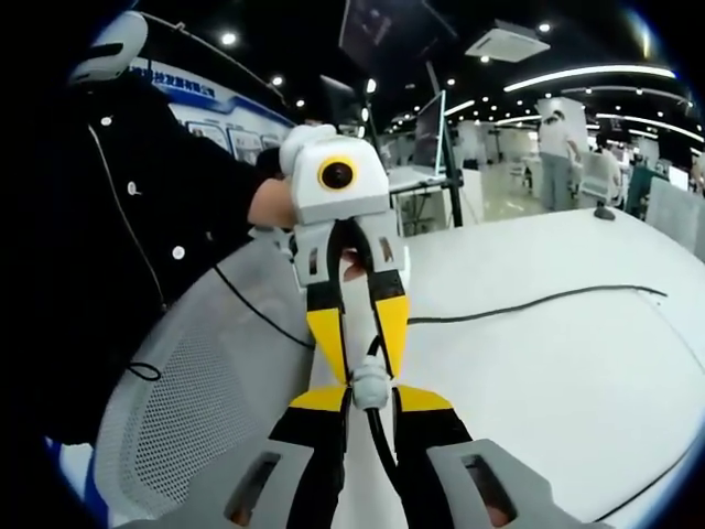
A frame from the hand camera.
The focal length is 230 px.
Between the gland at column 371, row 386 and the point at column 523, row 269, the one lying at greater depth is the point at column 523, row 269.
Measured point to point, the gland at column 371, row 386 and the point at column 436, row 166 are 0.58 meters apart.
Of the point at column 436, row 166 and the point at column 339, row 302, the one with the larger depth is the point at column 436, row 166.
